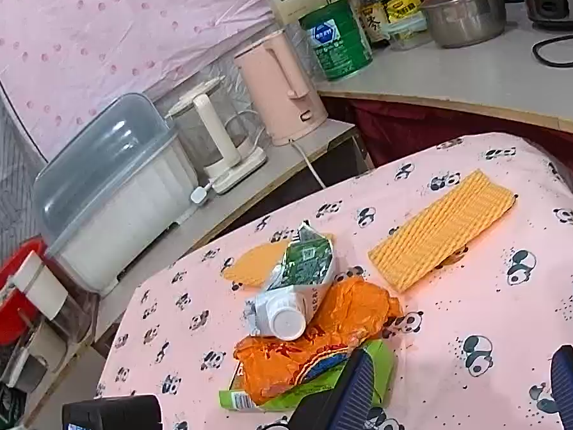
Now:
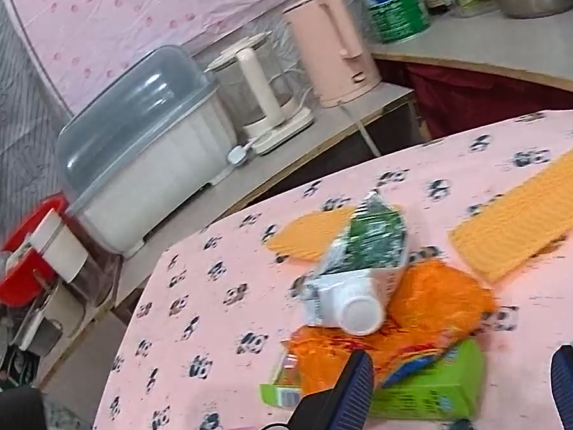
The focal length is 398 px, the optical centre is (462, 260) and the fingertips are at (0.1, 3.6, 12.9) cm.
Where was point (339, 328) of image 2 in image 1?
[274, 336]
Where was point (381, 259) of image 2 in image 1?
[310, 278]
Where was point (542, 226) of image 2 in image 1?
[445, 241]
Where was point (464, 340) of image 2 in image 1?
[372, 340]
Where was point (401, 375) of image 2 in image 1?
[318, 370]
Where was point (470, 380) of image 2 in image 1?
[379, 373]
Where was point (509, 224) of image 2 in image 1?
[418, 242]
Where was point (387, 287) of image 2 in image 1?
[312, 301]
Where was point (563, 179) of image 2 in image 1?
[467, 198]
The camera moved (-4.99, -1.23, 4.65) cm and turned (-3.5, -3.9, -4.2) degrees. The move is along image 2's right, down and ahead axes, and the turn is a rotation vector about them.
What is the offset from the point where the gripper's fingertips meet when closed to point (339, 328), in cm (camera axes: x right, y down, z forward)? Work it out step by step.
Same point in image 1: (274, 336)
Lens distortion: too large to triangulate
Depth by eye: about 24.7 cm
Right of the camera: about -8.0 cm
Down from the camera: about 4.4 cm
Offset = (right, down, depth) - fingertips = (-8.0, 4.4, 24.7) - (0.1, 3.6, 12.9) = (-8.1, 0.8, 11.8) cm
Between the fingers? no
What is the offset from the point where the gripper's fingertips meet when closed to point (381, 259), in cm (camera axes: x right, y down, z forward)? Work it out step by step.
Same point in image 1: (310, 278)
Lens distortion: too large to triangulate
Depth by eye: about 28.9 cm
Right of the camera = (x - centre x) * depth / focal length = (381 - 462) * 28.9 / 398 = -5.9 cm
Down from the camera = (y - centre y) * depth / focal length = (259 - 260) * 28.9 / 398 = -0.1 cm
Offset = (right, down, depth) - fingertips = (-5.9, -0.1, 28.9) - (0.1, 3.6, 12.9) = (-6.0, -3.7, 16.0) cm
Between the fingers? no
